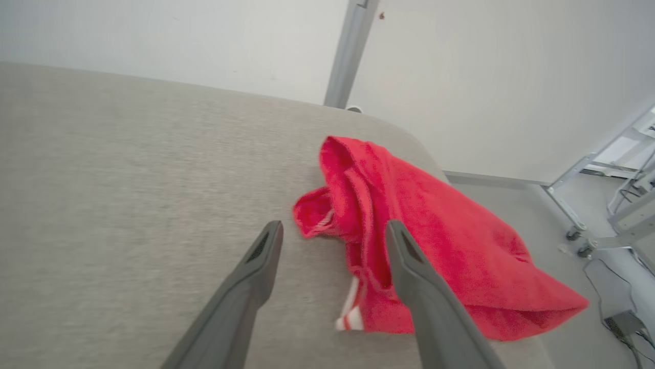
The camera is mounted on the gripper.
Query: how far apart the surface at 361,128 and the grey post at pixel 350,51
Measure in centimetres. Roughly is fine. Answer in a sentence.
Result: I'd say 20cm.
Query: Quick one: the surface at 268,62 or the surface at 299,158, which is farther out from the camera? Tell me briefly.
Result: Farther: the surface at 268,62
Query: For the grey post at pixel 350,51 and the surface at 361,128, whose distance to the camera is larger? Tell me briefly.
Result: The grey post at pixel 350,51, by depth.
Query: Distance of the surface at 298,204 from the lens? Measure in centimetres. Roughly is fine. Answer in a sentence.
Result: It's 21cm away.
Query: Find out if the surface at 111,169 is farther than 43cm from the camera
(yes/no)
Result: no
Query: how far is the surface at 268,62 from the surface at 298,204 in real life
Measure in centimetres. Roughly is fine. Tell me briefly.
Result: Approximately 32cm.
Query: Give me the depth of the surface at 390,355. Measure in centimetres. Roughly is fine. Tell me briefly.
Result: Roughly 15cm.
